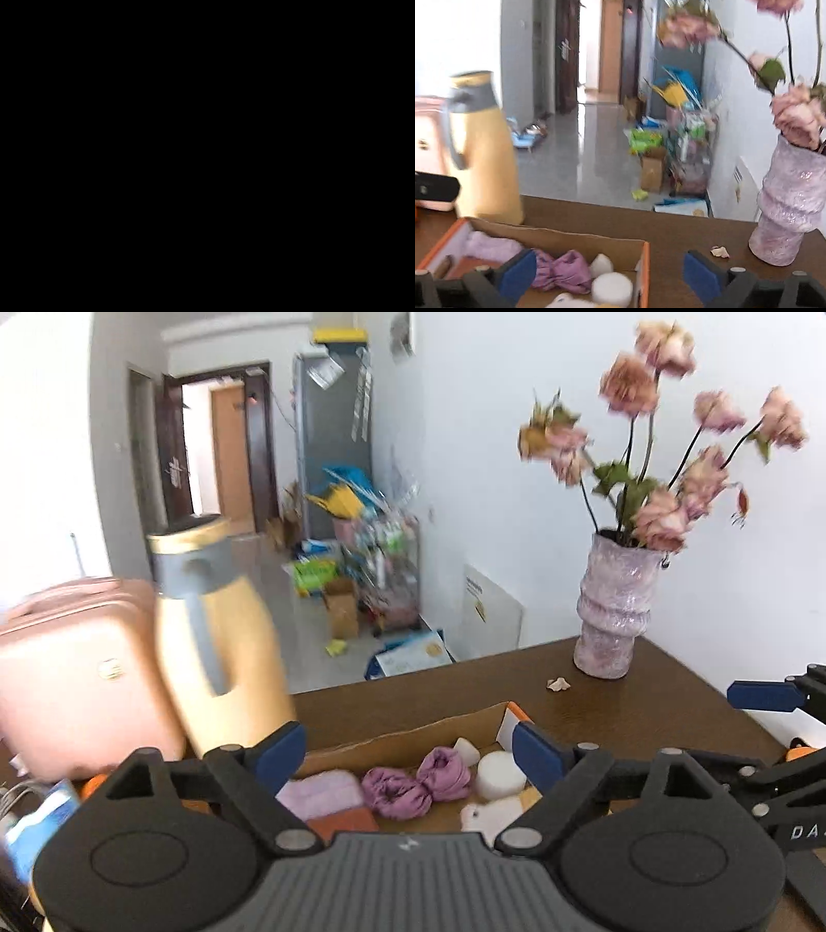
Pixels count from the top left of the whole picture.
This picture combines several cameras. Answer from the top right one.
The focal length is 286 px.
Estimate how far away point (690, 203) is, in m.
1.547
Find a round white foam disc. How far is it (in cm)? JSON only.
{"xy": [612, 289], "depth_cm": 39.8}
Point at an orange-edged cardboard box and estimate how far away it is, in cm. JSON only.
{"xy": [642, 279], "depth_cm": 37.8}
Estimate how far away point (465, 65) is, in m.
2.471
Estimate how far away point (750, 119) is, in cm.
128.2
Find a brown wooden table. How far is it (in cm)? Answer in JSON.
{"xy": [686, 228], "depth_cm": 59.1}
